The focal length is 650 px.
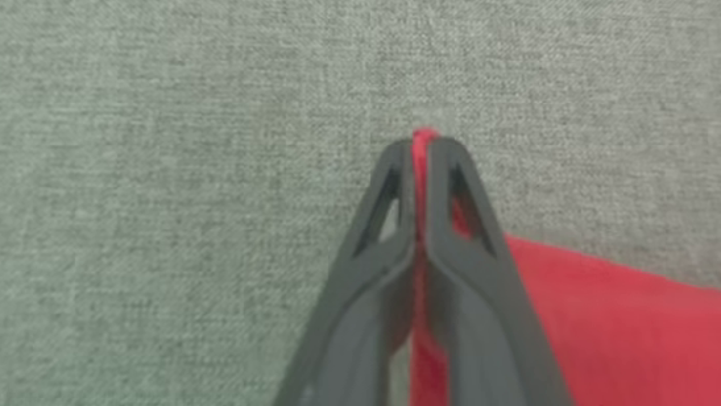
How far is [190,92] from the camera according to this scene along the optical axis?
0.407 feet

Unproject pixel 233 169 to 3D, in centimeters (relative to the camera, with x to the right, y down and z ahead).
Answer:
(-2.3, -0.7, 12.1)

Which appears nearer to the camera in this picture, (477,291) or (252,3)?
(477,291)

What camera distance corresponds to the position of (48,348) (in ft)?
0.37

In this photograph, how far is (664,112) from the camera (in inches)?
5.11

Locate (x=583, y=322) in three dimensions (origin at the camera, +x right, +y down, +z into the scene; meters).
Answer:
(0.041, 0.022, 0.116)

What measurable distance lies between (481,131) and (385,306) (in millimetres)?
59

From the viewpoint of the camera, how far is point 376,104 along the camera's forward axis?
0.413ft

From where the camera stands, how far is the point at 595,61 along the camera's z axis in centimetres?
13.2

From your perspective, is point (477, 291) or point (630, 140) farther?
point (630, 140)

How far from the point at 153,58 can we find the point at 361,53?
0.04m

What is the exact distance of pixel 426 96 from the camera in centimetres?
12.7

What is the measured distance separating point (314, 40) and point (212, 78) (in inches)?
0.85

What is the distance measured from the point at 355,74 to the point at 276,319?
5.0cm

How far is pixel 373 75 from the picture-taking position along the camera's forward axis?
5.02 inches

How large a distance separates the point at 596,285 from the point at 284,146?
65 mm

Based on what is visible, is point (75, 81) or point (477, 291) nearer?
point (477, 291)

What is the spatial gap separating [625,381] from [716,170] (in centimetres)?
4.9

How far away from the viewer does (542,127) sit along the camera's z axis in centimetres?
12.7

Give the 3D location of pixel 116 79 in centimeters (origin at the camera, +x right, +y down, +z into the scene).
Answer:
(-4.6, -2.4, 12.4)

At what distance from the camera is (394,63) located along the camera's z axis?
128 mm
